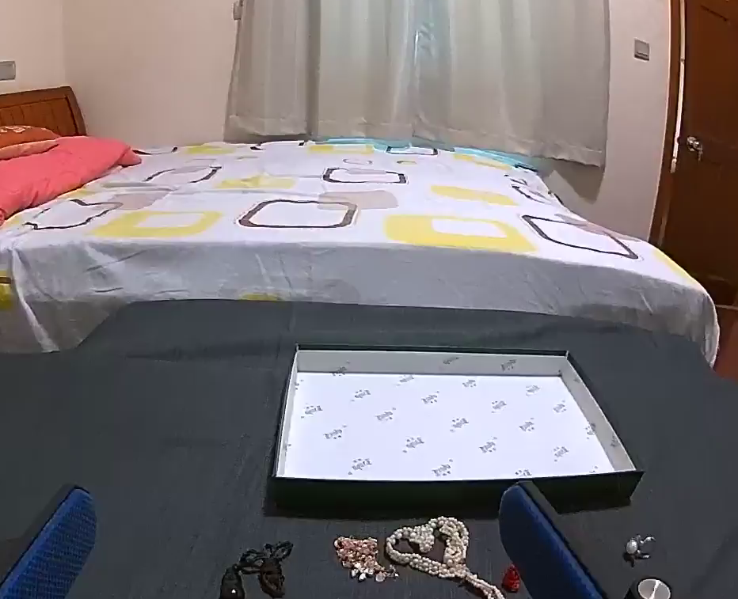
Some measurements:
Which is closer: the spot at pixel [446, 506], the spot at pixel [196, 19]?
The spot at pixel [446, 506].
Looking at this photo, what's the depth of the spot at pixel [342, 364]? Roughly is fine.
0.6 metres.
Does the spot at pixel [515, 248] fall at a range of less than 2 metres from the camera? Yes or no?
Yes.
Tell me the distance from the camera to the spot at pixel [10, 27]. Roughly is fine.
1.5 metres.
